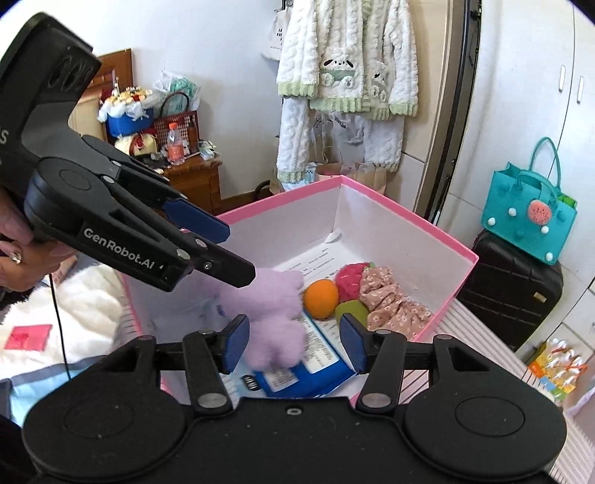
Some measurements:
What's the 3D distance the lilac plush located at <271, 316> to the surface at <110, 56>? Give it in m. Answer: 1.327
How far are the surface at <131, 265> and the surface at <299, 136> from each other? Give it in m. Answer: 0.945
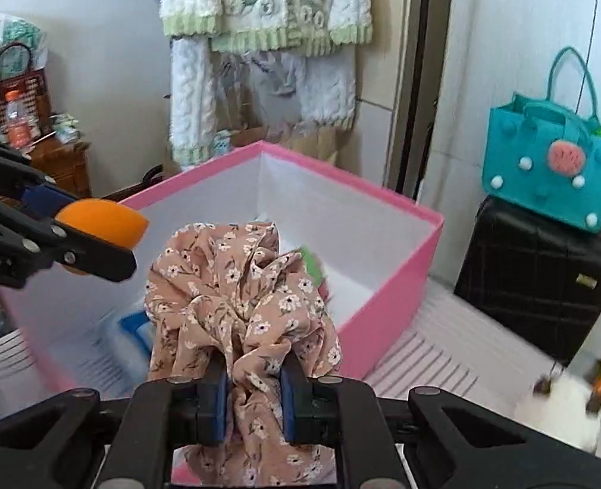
What's the 3D distance the floral cloth located at <240, 302> to the surface at <316, 438>? Give it in m. Answer: 0.060
How far are the surface at <369, 43> and the surface at <523, 418> from each other? Give it in m. Answer: 1.056
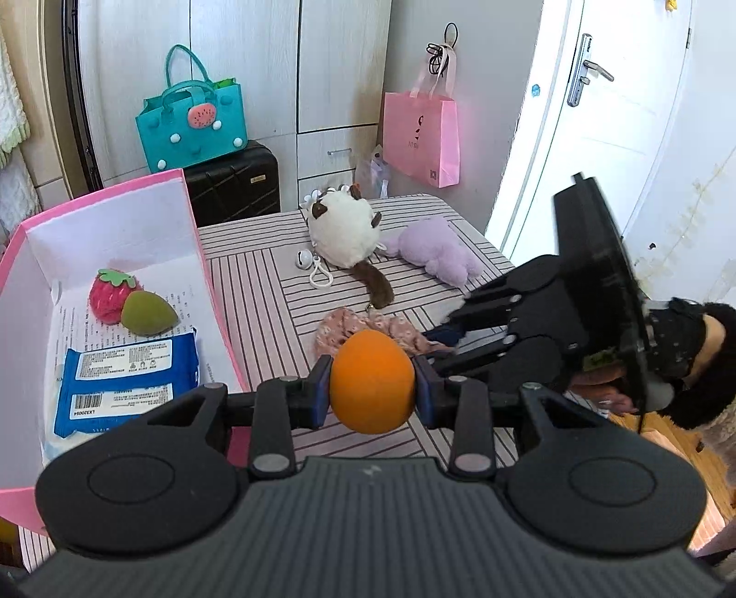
What's the 3D distance the blue wipes pack located at <126, 382> to the green sponge located at <146, 313>? Give it in m. Answer: 0.072
How far are the orange egg-shaped soft ball located at <371, 382> and the pink bag located at <421, 138> from each other? Give it in m. Answer: 0.955
